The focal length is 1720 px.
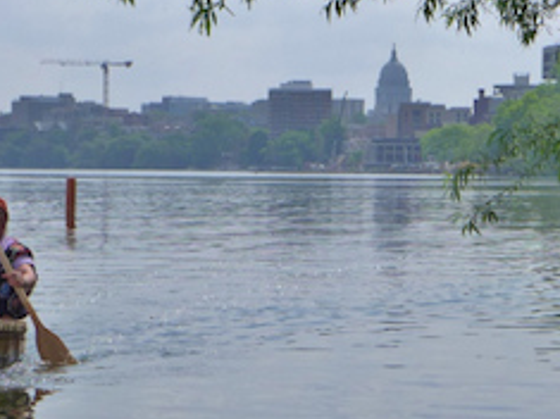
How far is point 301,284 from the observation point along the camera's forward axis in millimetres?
32919

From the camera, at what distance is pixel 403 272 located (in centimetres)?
3676

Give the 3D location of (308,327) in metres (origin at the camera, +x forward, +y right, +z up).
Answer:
(24.82, 0.41, -1.71)

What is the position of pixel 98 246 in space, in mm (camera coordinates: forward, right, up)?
(47313, -4994, -1020)

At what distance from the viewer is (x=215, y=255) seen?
42.5 meters

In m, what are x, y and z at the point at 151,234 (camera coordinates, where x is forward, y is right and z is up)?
(54.69, -4.10, -0.80)

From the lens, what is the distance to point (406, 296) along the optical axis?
100 ft

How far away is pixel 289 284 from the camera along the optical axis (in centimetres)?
3289

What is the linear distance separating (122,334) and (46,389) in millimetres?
6241

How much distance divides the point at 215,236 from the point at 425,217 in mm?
22990

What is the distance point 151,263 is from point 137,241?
10.5m

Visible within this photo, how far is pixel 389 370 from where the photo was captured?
19.4m

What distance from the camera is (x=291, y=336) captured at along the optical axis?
2351cm

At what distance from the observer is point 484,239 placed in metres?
52.2

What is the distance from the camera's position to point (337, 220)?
70.7 m

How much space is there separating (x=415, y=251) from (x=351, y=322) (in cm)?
2025

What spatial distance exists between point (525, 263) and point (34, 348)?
20937mm
